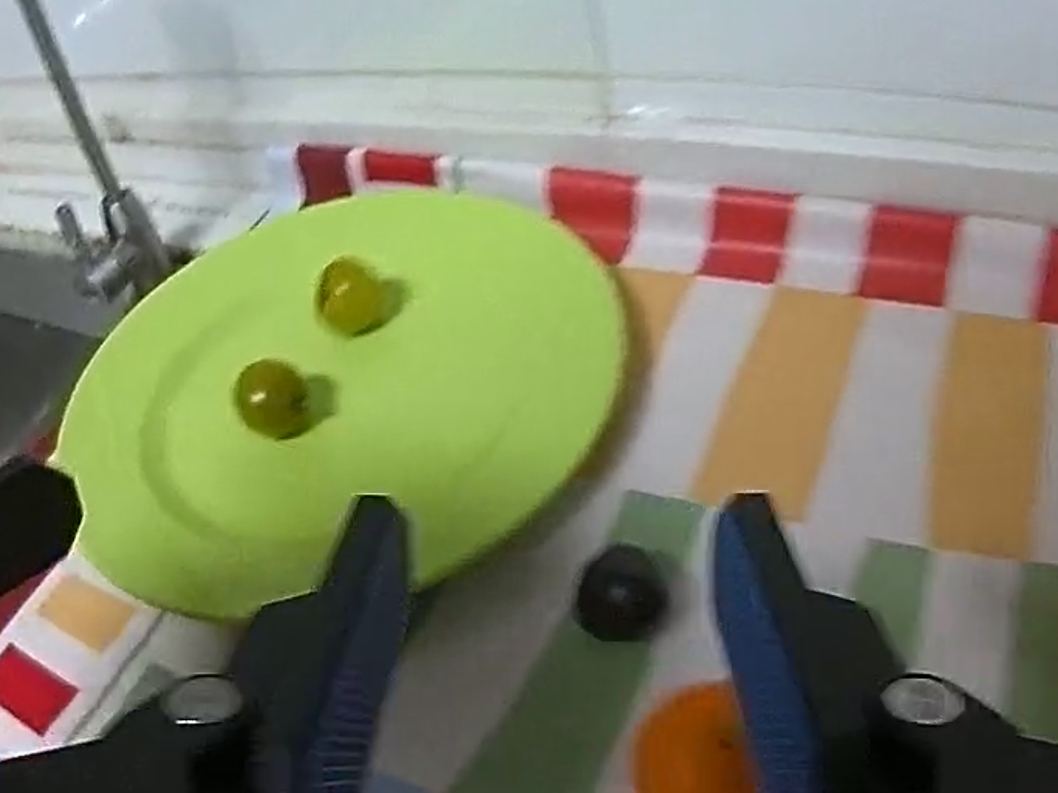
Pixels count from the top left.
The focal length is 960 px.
Prompt: Scanning upward from the bottom edge of the image, which of the orange at (693, 762) or the dark fruit at (619, 591) do you hit first?
Response: The orange

Prompt: Suppose a robot must pull the orange at (693, 762), not push it, so it lines up with the image centre. Which side of the orange at (693, 762) should the gripper hold, left or right?
Response: Left

